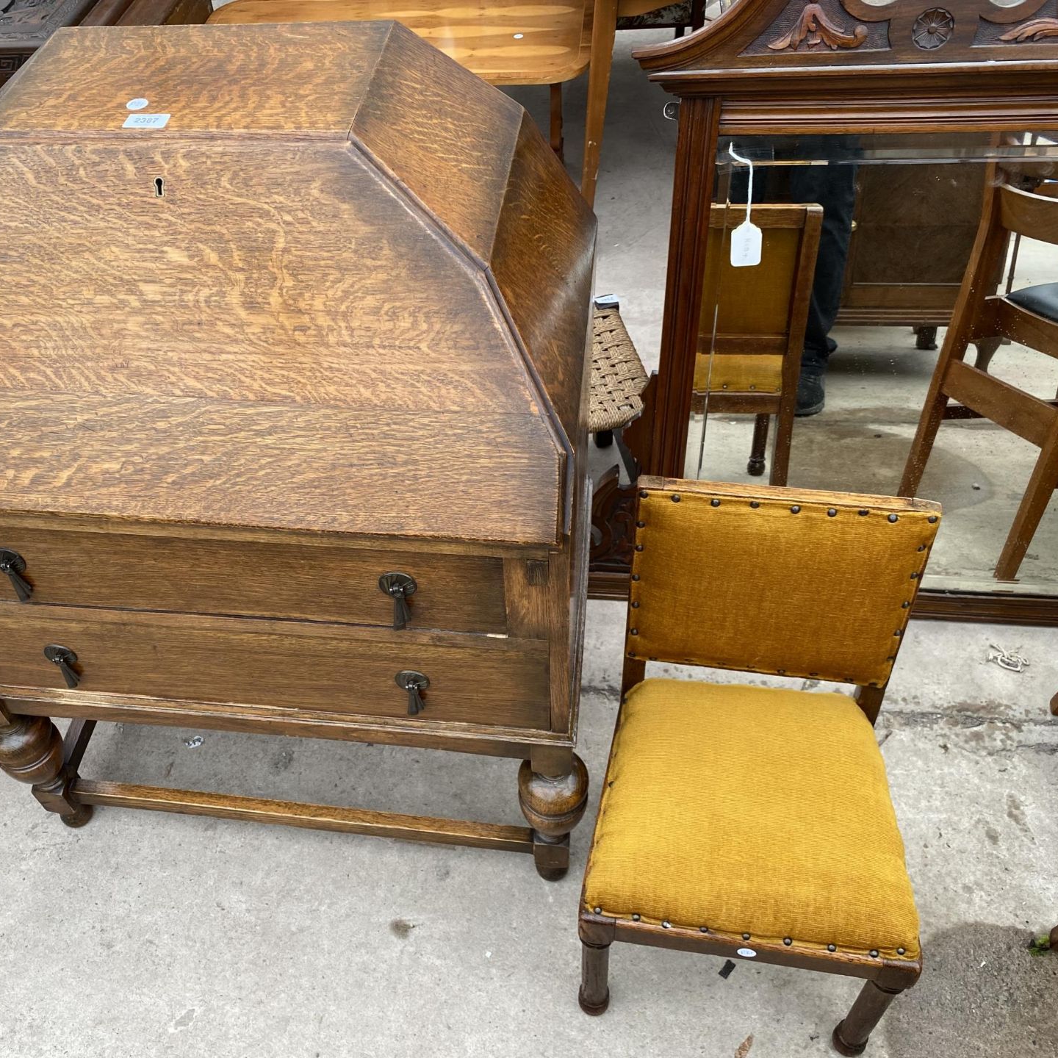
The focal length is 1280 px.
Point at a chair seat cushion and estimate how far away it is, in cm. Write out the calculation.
Position in the image: (751, 821)
Opposite edges: (610, 762), (911, 889)
Apparent size = √((911 - 610)² + (889 - 762)²) = 327 px
Actual size ≈ 35.4 cm
Distance = focal length · actual size / apparent size = 1280 · 35.4 / 327 = 138.6 cm
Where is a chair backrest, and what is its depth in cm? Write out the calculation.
Position in the image: (774, 579)
Opposite edges: (633, 576), (918, 582)
Apparent size = √((918 - 633)² + (582 - 576)²) = 285 px
Actual size ≈ 31.5 cm
Distance = focal length · actual size / apparent size = 1280 · 31.5 / 285 = 141.5 cm
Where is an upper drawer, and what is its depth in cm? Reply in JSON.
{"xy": [210, 577], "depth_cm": 136.9}
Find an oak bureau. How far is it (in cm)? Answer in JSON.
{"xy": [233, 411], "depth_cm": 124.3}
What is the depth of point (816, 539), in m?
1.37
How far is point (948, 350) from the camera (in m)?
1.84
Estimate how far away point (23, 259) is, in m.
1.27
